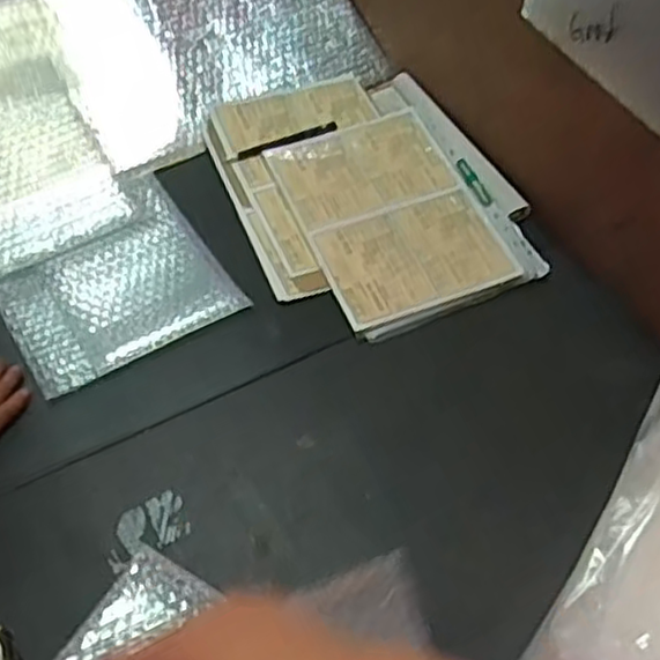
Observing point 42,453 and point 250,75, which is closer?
point 42,453

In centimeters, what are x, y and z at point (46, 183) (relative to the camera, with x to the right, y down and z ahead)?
(-33.0, -17.1, 96.9)

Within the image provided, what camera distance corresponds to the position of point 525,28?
34.03 inches

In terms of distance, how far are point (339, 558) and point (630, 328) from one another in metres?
0.415

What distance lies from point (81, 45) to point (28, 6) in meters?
0.078

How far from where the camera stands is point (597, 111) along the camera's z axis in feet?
2.684

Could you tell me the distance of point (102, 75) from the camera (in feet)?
3.380

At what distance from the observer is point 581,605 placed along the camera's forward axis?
464 mm

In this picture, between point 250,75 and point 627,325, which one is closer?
point 627,325

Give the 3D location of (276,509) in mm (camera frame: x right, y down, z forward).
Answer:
(-49, 167, 750)

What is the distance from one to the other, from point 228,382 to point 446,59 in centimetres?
49.7

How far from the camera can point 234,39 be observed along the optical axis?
1.105 m

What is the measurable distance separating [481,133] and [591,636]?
2.290 ft

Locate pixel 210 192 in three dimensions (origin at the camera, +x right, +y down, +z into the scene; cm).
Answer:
(-14.4, -16.7, 99.7)

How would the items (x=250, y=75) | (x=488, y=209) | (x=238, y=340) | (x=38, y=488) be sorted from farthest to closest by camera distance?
(x=250, y=75)
(x=488, y=209)
(x=238, y=340)
(x=38, y=488)

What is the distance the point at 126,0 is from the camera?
3.540 feet

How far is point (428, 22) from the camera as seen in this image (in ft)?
3.342

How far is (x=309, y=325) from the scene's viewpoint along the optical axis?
2.892ft

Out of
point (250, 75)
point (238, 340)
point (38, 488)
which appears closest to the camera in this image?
point (38, 488)

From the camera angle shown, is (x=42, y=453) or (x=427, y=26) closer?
(x=42, y=453)

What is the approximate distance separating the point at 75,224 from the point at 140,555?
41.1 centimetres

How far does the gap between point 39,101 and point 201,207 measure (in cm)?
23.3

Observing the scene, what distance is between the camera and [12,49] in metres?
1.009
